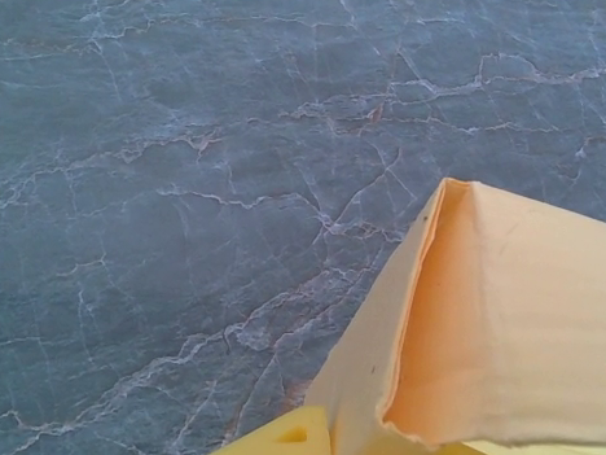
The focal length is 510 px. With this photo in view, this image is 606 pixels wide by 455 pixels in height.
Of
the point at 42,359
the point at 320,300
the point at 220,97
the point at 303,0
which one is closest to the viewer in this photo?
the point at 42,359

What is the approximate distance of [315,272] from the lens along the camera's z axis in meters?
0.169

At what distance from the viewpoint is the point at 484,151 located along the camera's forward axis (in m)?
0.206

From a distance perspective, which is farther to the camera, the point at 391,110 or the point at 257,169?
the point at 391,110

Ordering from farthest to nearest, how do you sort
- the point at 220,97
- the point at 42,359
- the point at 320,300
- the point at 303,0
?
1. the point at 303,0
2. the point at 220,97
3. the point at 320,300
4. the point at 42,359

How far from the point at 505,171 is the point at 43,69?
0.175m

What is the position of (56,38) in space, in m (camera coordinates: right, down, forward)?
(-0.086, -0.066, 0.187)

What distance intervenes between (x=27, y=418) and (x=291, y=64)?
149 mm

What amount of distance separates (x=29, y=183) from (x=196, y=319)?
0.220 feet

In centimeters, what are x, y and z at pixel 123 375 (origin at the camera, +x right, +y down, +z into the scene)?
(-5.0, 4.2, 14.5)

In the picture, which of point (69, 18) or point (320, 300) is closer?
point (320, 300)

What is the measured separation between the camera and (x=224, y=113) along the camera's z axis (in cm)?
18.9

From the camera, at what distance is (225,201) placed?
0.174 metres

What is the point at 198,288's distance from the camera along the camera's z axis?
160mm

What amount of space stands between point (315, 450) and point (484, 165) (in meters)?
0.159

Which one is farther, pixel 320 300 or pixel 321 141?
pixel 321 141

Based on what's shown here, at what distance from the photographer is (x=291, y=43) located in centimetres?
20.8

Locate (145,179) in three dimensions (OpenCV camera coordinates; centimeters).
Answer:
(-5.1, -1.6, 17.2)

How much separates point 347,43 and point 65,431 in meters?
0.173

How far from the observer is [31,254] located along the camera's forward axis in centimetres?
15.5

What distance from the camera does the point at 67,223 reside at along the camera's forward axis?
161 mm

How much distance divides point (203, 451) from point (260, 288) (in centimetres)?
5.1

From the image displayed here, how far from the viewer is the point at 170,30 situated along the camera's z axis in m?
0.199
